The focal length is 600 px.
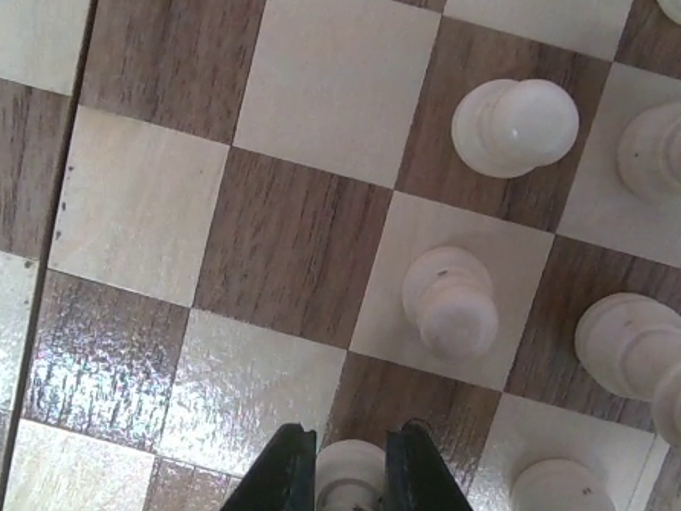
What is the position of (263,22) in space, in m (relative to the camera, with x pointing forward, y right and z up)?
(0.102, -0.013, 0.040)

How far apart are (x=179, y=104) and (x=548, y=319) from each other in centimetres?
7.6

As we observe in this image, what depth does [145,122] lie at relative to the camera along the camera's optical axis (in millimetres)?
106

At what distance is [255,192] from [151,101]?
0.02 m

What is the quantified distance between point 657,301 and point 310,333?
0.205ft

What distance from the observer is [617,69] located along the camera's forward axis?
0.327ft

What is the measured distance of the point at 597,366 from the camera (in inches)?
3.94

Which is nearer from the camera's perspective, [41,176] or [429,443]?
[429,443]

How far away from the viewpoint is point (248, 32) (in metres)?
0.10

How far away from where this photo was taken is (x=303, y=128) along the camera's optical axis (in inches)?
4.10

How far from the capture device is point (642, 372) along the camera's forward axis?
90 millimetres

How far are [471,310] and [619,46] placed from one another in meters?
0.06

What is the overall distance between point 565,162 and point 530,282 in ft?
0.07

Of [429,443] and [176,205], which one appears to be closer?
[429,443]

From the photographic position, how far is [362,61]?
0.10 m

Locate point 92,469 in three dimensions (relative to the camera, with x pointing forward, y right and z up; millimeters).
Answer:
(117, -49, -42)

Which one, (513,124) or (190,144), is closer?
(513,124)

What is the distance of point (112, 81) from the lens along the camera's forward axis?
0.10 metres

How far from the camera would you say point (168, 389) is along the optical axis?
0.373 feet

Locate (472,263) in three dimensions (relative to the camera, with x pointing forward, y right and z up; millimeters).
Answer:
(103, 23, -1)

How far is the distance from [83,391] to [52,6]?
0.07m
